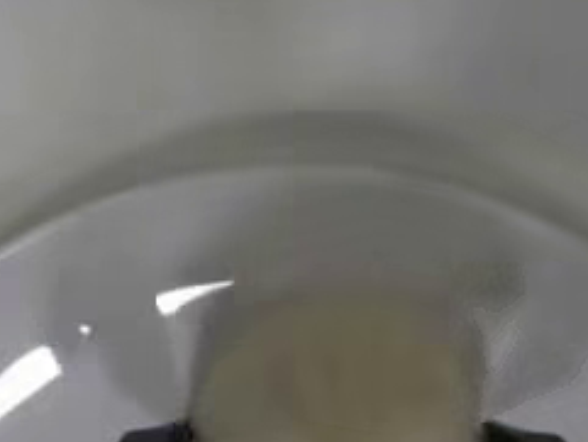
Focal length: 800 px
(1) How far apart are pixel (457,94) and pixel (450,291) in real space, point to point?
Solution: 6cm.
(2) Pixel (79,369) to pixel (579,365), how far?
Solution: 15cm.
(3) Guess how far pixel (464,135) is from the lens.
Solution: 25cm.
(4) what depth is pixel (125,162) at
Solution: 25cm.
(5) How far from the camera would you say pixel (579,365) is?
Solution: 24cm.
(6) What is the distance between pixel (520,203) and pixel (464,135), measured point to point?
Solution: 3cm.
(7) What is the depth value of pixel (520,203)?
Solution: 25cm.
(8) What's the depth of pixel (450,291) in this frame?
Solution: 24cm.
